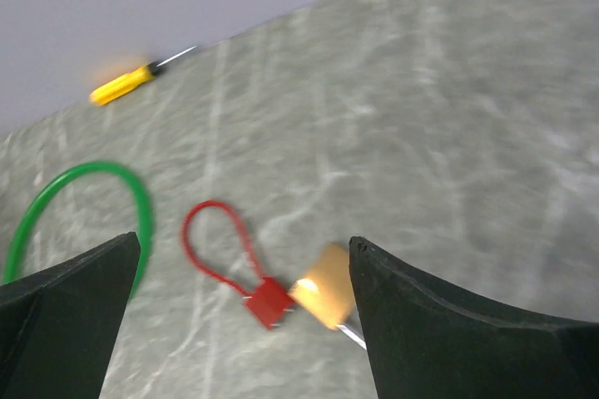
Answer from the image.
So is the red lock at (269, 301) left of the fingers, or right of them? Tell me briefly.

From what I can see, right.

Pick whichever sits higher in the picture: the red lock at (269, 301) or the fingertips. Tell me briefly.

In the picture, the fingertips appear higher than the red lock at (269, 301).

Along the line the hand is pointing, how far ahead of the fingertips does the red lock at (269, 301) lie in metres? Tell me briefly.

Approximately 0.044m.

